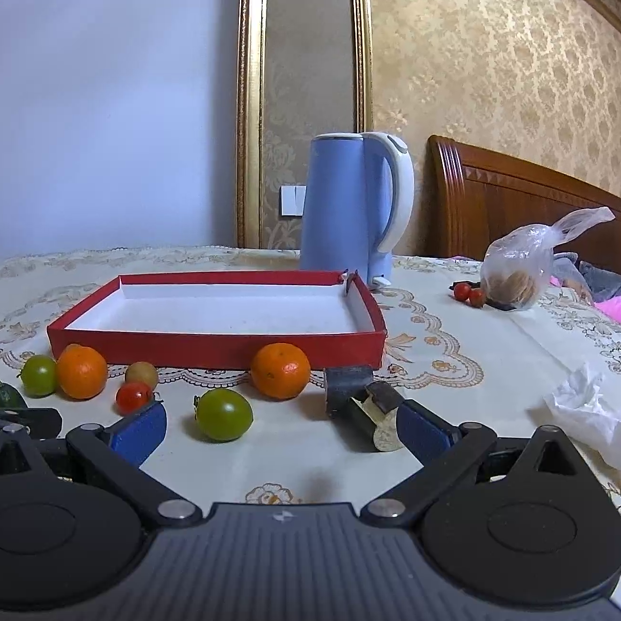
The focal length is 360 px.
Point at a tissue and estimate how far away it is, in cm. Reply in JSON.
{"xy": [579, 395], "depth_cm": 19.6}
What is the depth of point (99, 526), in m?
0.047
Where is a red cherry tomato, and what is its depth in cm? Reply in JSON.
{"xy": [133, 395], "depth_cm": 22.8}
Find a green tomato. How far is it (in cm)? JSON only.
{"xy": [223, 412], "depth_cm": 20.6}
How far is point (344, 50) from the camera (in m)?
0.864
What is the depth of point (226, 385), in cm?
27.8
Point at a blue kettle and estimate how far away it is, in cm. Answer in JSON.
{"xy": [353, 223], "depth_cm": 48.2}
